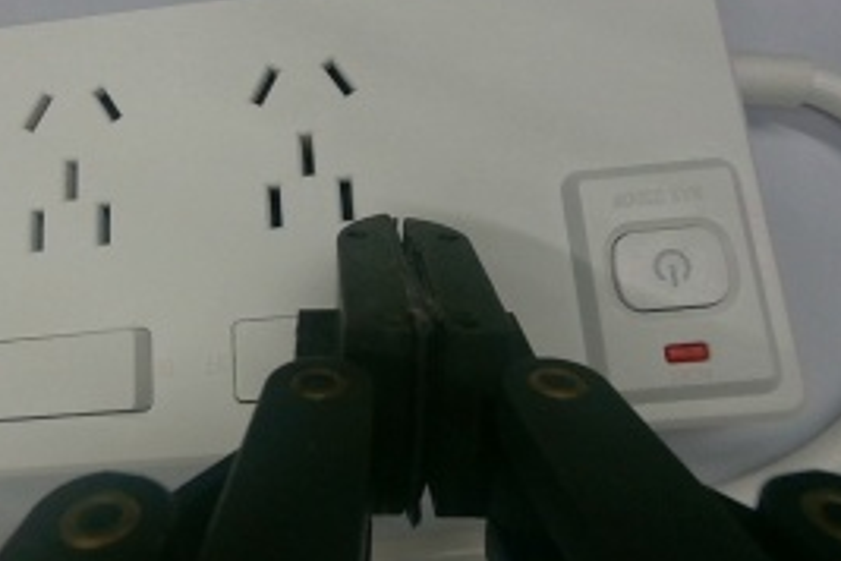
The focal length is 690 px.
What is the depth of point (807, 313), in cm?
13.0
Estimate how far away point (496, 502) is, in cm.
7.3
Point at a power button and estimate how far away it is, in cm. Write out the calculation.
Position in the image: (672, 269)
Edge pixels: (616, 273), (729, 264)
Apparent size = √((729 - 616)² + (273 - 264)²) = 113 px
True size ≈ 1.8 cm
Distance = focal length · true size / apparent size = 690 · 1.8 / 113 = 11.0 cm
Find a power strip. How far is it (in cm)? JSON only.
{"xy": [11, 219], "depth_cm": 12.5}
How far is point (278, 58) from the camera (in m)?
0.127
